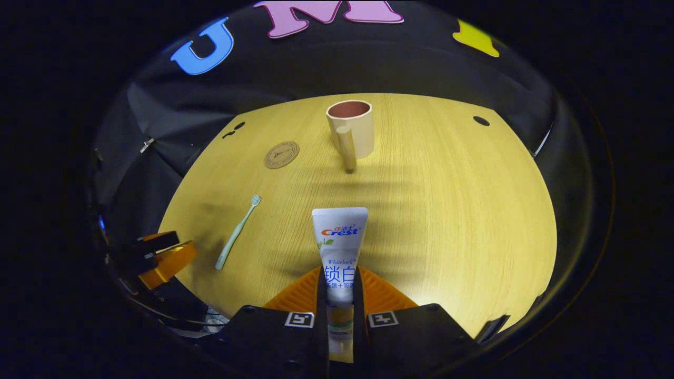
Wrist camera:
20 centimeters: is the round brown coaster seen at <281, 155> farther than that from the camera? Yes
As seen in the photo, which lies farther from the camera: the spot at <442, 294> or the yellow desktop seen at <447, 210>? The yellow desktop seen at <447, 210>
Roughly how far is the yellow desktop seen at <447, 210> from the spot at <458, 275> in the actual scene? Give it in cm. About 11.4 centimeters
The spot at <458, 275> is it farther from camera than the white toothpaste tube seen at <340, 242>? Yes
Distance, the white toothpaste tube seen at <340, 242> to the round brown coaster seen at <281, 155>? Give it in cm. About 31.4 centimeters
